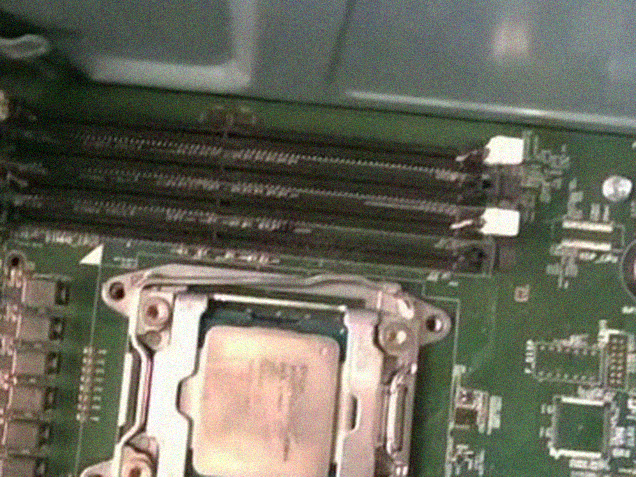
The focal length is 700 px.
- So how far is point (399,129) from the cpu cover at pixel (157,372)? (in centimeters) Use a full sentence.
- The cpu cover at pixel (157,372) lies at a distance from point (399,129) of about 10.2 cm.
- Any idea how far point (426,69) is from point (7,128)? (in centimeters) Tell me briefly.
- As the crow flies, point (426,69) to point (7,128) is 11.9 cm.
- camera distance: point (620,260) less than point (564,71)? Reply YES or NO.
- NO
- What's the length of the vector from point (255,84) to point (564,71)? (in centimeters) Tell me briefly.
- The Euclidean distance from point (255,84) to point (564,71) measures 8.4 cm.
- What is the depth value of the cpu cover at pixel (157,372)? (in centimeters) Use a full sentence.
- The distance between the camera and the cpu cover at pixel (157,372) comes out to 19.5 cm.
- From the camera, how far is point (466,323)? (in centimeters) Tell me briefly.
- The z-distance from the camera to point (466,323) is 21.2 cm.
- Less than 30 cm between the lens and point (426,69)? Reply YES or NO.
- YES
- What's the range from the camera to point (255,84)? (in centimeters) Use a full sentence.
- In this image, the depth of point (255,84) is roughly 20.8 cm.
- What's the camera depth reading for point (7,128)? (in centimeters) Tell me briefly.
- Point (7,128) lies at roughly 19.6 cm from the camera.
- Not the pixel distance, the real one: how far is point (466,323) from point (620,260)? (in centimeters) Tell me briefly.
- From point (466,323) to point (620,260) it is 5.1 cm.
